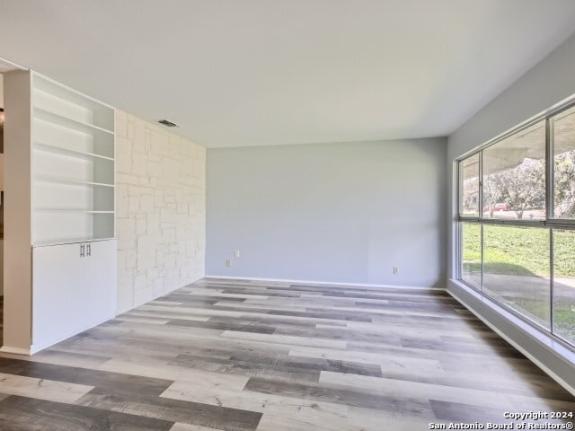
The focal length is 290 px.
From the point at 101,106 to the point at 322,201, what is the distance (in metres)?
3.30

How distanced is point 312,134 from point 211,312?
2839mm

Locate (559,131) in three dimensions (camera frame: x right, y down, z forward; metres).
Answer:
(2.07, -0.64, 2.22)

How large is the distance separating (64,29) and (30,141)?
1.11 m

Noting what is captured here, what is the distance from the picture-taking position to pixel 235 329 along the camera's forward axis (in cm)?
300

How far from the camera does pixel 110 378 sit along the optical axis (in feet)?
6.92

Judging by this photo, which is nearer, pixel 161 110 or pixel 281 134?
pixel 161 110

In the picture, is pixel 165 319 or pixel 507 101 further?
pixel 165 319

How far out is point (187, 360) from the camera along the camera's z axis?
93.7 inches

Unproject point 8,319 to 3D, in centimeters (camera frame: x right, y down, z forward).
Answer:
(-238, 89, 249)

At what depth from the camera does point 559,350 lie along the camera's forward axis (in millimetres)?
2078

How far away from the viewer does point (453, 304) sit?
384 cm

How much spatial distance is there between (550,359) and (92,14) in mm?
3817

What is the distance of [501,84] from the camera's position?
2631 mm

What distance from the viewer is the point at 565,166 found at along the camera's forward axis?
2158mm

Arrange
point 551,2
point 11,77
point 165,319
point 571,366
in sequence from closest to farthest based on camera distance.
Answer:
point 551,2
point 571,366
point 11,77
point 165,319

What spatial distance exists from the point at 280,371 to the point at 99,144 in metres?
3.09

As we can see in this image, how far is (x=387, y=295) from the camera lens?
425 centimetres

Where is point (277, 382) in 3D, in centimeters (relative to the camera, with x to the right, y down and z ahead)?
(-7, 118, 207)

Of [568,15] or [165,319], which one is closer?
[568,15]

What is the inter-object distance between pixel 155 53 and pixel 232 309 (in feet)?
9.23

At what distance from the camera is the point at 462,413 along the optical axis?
68.9 inches

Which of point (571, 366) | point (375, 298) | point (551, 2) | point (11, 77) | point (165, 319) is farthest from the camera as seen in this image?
point (375, 298)
